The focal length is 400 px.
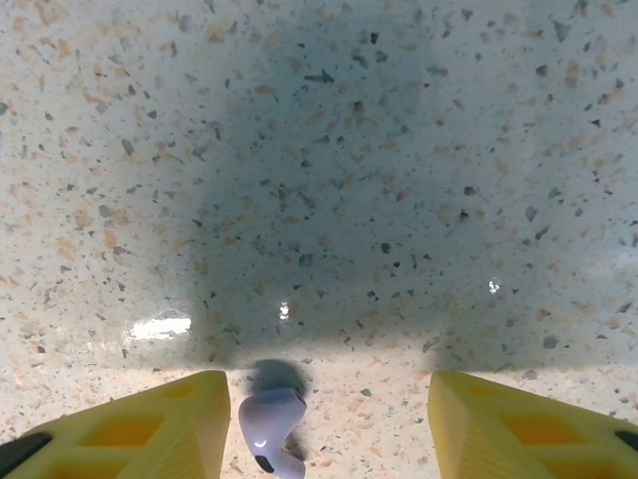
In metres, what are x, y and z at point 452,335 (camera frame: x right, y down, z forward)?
(0.032, 0.023, 0.096)

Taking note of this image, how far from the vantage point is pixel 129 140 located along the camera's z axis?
83 millimetres

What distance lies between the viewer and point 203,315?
0.097m

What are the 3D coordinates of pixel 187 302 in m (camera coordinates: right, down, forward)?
(-0.031, 0.015, 0.096)

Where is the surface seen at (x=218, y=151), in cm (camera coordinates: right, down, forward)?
(-2.1, -1.8, 8.3)

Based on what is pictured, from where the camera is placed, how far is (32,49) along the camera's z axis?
78mm

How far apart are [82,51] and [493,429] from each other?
0.100 m

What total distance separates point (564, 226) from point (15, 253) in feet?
0.406

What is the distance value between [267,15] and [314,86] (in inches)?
0.59

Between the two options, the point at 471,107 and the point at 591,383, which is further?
the point at 591,383

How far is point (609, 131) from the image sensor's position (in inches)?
3.07

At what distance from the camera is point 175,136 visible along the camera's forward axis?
8.2 cm

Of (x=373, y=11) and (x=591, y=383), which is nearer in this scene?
(x=373, y=11)

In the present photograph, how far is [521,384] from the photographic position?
0.100 metres

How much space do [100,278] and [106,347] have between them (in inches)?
0.77

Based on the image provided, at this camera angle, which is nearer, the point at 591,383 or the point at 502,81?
the point at 502,81

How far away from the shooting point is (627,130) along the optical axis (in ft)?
0.255

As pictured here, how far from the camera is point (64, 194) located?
88 millimetres

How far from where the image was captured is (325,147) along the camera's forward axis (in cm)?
8.2

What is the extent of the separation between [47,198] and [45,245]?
12 mm

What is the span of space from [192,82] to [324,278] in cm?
4.9
